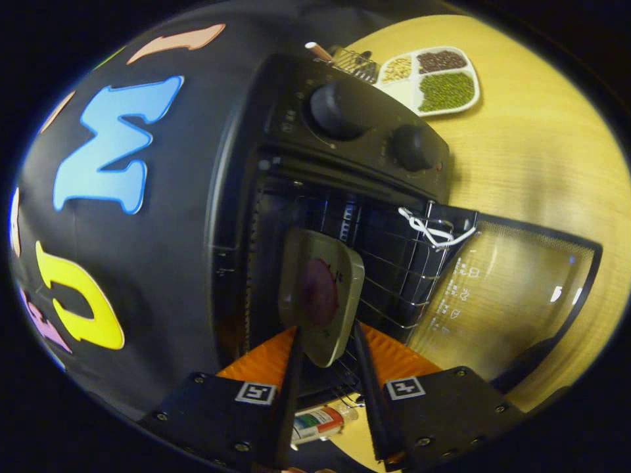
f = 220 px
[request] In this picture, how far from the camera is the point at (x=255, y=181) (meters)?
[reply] 0.085
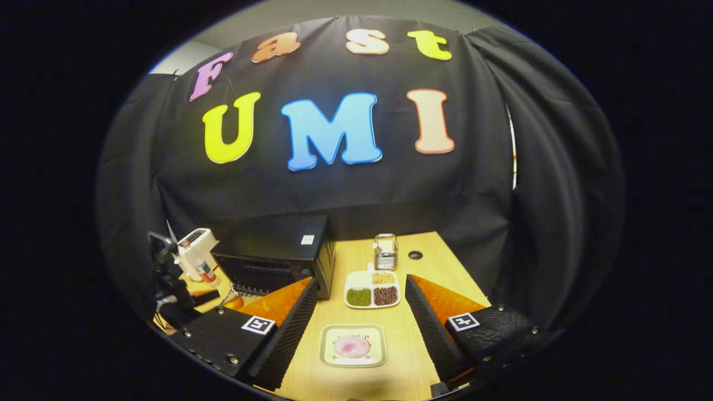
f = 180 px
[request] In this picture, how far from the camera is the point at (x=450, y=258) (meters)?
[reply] 0.560
